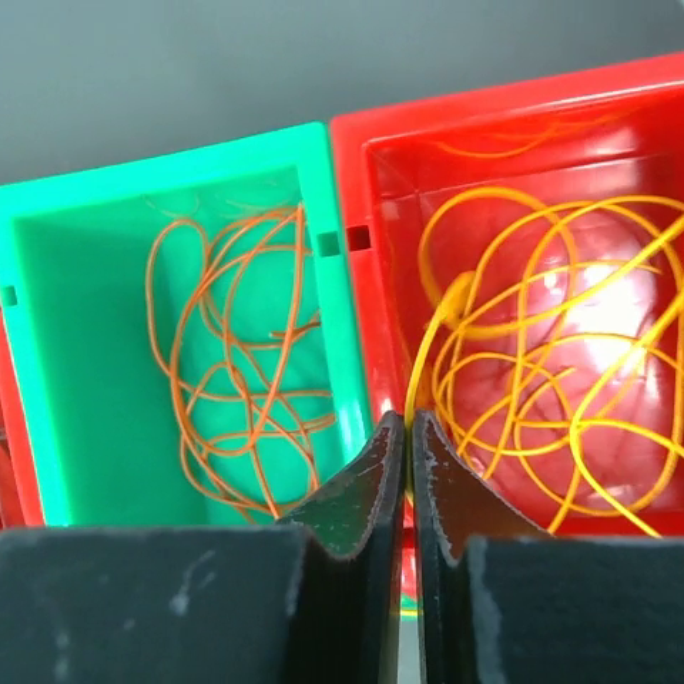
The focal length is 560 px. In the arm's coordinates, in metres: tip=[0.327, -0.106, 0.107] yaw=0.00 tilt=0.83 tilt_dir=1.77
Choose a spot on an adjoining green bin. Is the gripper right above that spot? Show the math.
Adjoining green bin: pixel (71, 238)
Spot straight below the gripper: (455, 382)
Gap right in the image ~ -0.127 m
Gap up in the image ~ 0.054 m
Image right, in the arm's axes = (cos(yaw), sin(yaw)) = (cos(0.00), sin(0.00)) = (1.000, 0.000)
Image up, in the arm's axes = (-sin(yaw), cos(yaw)) = (0.000, 1.000)
Move = gap right * image right + gap up * image up = -0.127 * (1.000, 0.000) + 0.054 * (0.000, 1.000) = (-0.127, 0.054) m
Goal = tip + move = (0.327, -0.106) + (-0.127, 0.054) = (0.200, -0.052) m
Distance to move = sqrt((-0.127)**2 + 0.054**2) = 0.138 m
Lined up (within 0.02 m)? 0.138 >= 0.02, so no
